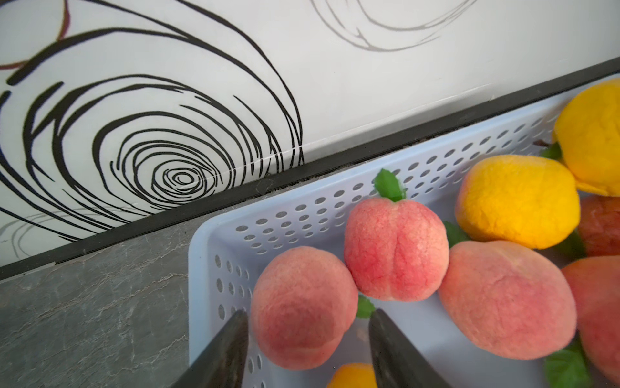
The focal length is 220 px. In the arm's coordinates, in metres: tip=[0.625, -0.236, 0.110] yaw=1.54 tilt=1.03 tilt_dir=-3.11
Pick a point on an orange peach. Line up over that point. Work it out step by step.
Orange peach: pixel (504, 290)
Spot straight below the gripper: (311, 321)
Offset right in the picture ≈ 0.104 m
Offset up in the picture ≈ 0.013 m
Picture right, in the arm's axes = (cos(yaw), sin(yaw)) = (cos(1.54), sin(1.54)) = (0.031, 1.000)
Picture up, in the arm's axes = (-sin(yaw), cos(yaw)) = (-1.000, 0.031)
Move = offset right * picture right + offset up * picture up = 0.104 * (0.031, 1.000) + 0.013 * (-1.000, 0.031) = (-0.010, 0.104) m
New position = tip + move = (0.625, -0.236) + (-0.010, 0.104) = (0.615, -0.132) m
Distance to move = sqrt((-0.010)^2 + 0.104^2) = 0.104 m
Lined up before moving (within 0.02 m)? 0.104 >= 0.02, so no
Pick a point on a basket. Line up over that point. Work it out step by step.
Basket: pixel (237, 241)
Spot straight below the gripper: (311, 321)
Offset right in the picture ≈ -0.058 m
Offset up in the picture ≈ 0.051 m
Picture right, in the arm's axes = (cos(yaw), sin(yaw)) = (cos(1.54), sin(1.54)) = (0.031, 1.000)
Picture up, in the arm's axes = (-sin(yaw), cos(yaw)) = (-1.000, 0.031)
Move = offset right * picture right + offset up * picture up = -0.058 * (0.031, 1.000) + 0.051 * (-1.000, 0.031) = (-0.053, -0.056) m
New position = tip + move = (0.625, -0.236) + (-0.053, -0.056) = (0.572, -0.292) m
Distance to move = sqrt((-0.053)^2 + (-0.056)^2) = 0.077 m
Lined up before moving (within 0.02 m)? 0.077 >= 0.02, so no
